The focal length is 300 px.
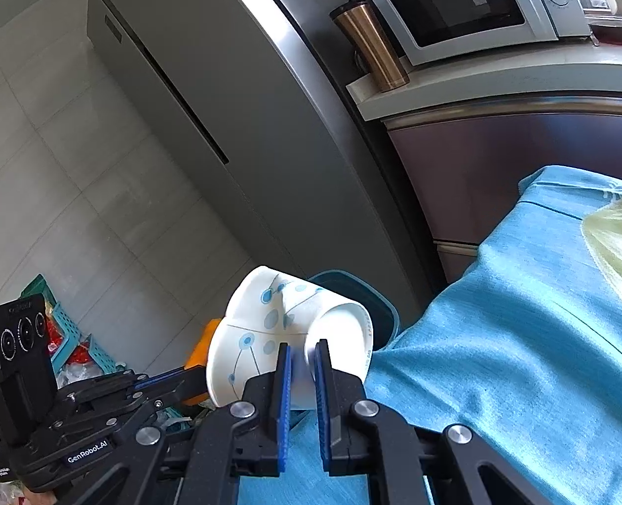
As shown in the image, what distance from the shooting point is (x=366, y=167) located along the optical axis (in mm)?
616

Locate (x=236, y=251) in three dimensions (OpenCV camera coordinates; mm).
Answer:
(-359, -8, 1431)

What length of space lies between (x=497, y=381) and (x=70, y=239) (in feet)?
4.58

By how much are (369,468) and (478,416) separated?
0.11 metres

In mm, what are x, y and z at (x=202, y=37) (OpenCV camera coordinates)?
(-240, -502, 535)

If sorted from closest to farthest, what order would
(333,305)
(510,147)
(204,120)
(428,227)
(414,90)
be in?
(333,305)
(510,147)
(414,90)
(428,227)
(204,120)

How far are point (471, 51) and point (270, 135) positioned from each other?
50.5 cm

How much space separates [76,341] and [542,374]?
1.26 metres

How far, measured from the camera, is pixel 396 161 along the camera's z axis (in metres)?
0.66

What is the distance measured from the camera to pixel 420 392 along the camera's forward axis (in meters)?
0.16

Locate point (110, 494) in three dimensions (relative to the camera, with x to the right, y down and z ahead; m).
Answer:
(-0.046, 0.055, 0.041)

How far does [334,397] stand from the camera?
0.274 ft

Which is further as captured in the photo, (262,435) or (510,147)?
(510,147)

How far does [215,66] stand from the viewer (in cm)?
59.6

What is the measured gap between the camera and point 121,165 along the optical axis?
1.08 metres

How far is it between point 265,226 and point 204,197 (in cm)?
41.2

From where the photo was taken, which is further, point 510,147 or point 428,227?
point 428,227

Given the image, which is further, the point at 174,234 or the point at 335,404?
the point at 174,234

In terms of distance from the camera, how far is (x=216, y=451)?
58 millimetres

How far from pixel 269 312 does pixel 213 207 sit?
126.4 centimetres

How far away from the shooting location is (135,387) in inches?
6.39

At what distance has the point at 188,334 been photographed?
1.32 meters

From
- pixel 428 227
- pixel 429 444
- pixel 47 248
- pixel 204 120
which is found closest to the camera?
pixel 429 444
